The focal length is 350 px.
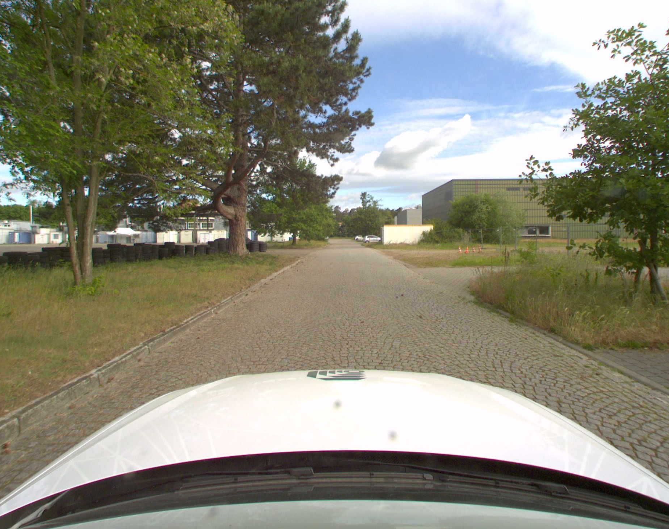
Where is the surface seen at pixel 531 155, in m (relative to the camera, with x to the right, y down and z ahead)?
(3.97, -2.18, 7.00)

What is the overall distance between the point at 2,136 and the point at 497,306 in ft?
31.2

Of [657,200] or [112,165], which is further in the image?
[112,165]

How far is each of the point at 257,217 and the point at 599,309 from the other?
21518mm

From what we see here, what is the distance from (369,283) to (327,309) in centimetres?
415

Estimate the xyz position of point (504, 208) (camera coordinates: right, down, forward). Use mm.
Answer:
(21350, -7037, 44317)

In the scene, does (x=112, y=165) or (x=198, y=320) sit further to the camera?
(x=112, y=165)

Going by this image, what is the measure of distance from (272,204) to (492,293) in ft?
121

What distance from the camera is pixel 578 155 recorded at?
300 inches

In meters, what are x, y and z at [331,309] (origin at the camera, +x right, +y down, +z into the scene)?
(-0.07, 0.91, 7.41)

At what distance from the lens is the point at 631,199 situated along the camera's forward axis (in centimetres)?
628

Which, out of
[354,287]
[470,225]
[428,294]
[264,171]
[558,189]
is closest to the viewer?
[558,189]

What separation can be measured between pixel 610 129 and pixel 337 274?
9.53 metres

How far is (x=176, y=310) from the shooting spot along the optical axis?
6.78m

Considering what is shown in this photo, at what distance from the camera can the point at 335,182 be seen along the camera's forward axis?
76.8 feet

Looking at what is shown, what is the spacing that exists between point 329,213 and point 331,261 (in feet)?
78.4

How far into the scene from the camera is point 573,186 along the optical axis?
7037 millimetres

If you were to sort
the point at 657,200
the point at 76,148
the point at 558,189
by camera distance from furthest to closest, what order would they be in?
1. the point at 558,189
2. the point at 76,148
3. the point at 657,200

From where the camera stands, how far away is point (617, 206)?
6336mm

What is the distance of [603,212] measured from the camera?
23.2 ft

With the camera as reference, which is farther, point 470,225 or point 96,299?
point 470,225

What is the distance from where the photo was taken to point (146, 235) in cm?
7769

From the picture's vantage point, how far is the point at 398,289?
34.1ft
